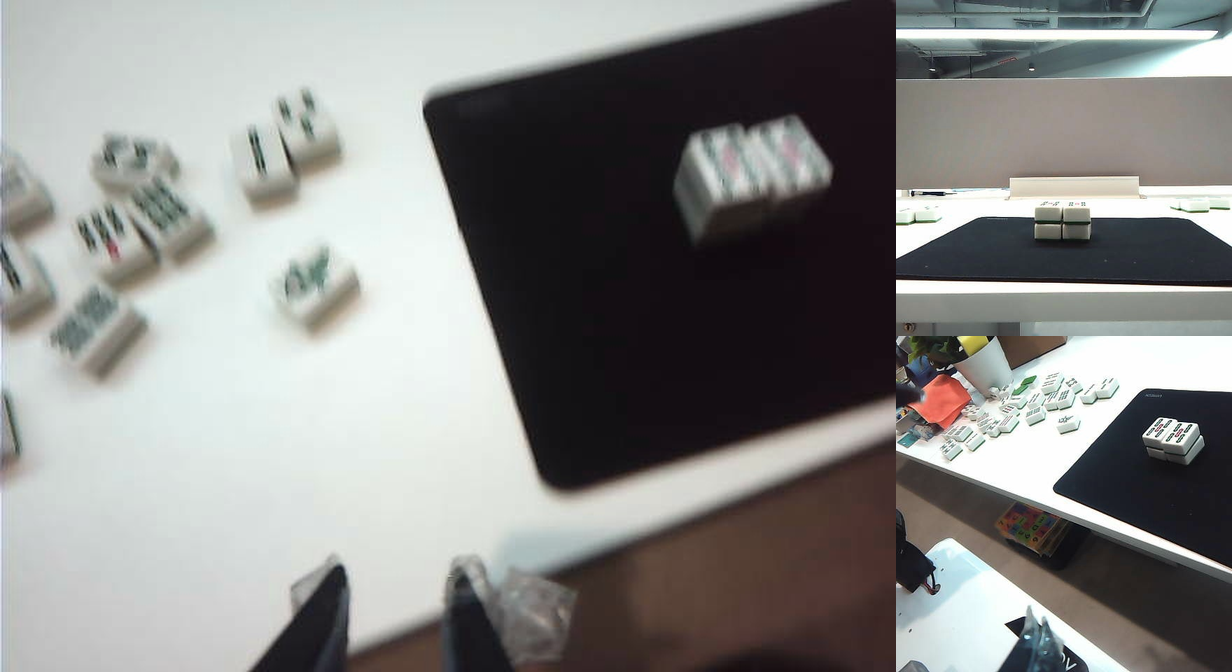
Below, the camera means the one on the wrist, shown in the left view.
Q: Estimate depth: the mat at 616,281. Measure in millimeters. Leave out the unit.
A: 381
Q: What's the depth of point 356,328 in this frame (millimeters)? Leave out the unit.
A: 376
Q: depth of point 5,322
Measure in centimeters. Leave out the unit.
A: 37.9
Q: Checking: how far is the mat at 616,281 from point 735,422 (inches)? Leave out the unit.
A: 4.1
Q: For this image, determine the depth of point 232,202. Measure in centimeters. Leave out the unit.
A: 41.9
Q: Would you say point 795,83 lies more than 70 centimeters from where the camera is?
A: No
